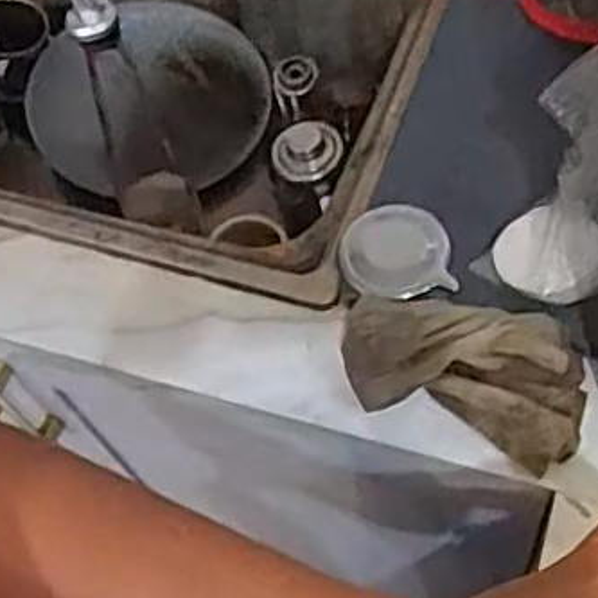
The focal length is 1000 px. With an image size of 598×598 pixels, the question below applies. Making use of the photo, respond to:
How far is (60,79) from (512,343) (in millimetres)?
594

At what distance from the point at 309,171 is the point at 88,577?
0.510 metres

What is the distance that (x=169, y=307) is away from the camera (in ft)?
2.222

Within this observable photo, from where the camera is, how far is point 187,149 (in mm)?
1030

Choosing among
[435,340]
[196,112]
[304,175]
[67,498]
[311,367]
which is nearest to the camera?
[67,498]

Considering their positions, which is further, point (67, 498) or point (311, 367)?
point (311, 367)

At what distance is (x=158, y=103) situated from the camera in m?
1.041

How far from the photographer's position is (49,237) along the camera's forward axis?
71.9 cm

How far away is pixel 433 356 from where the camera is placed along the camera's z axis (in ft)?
1.922

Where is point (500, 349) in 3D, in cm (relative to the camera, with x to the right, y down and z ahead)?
(11.8, 3.0, 58.1)

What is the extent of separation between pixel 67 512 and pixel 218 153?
2.246 feet

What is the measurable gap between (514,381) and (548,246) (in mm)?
90

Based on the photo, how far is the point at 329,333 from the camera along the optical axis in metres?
0.658

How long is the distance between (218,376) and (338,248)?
0.117m

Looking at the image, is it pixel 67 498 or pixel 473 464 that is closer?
pixel 67 498

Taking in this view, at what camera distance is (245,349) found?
660 millimetres

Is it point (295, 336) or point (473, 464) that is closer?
point (473, 464)

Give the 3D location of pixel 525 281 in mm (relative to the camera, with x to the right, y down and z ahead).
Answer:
(143, -11, 622)

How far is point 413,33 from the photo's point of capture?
0.774m

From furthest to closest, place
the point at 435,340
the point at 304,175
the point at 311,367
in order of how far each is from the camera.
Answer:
the point at 304,175, the point at 311,367, the point at 435,340

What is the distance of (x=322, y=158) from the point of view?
0.827m

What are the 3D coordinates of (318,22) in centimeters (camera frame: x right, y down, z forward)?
(1.9, -25.8, 94.4)

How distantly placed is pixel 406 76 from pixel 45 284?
30.3cm
